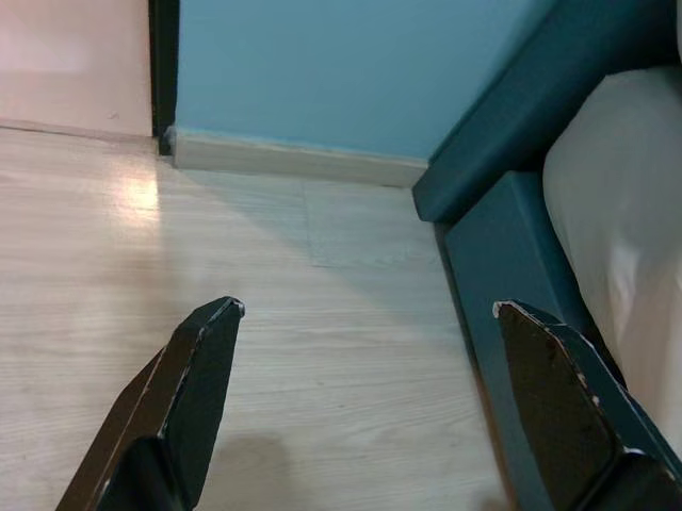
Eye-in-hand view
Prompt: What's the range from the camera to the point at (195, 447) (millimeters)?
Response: 78 millimeters

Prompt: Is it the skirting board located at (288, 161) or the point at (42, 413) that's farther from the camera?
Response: The skirting board located at (288, 161)

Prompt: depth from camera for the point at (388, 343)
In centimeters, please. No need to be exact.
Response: 72 centimeters

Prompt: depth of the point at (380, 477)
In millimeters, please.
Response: 596 millimeters

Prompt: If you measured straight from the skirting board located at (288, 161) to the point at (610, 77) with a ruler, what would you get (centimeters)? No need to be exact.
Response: 49 centimeters

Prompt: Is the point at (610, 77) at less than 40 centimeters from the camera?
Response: No

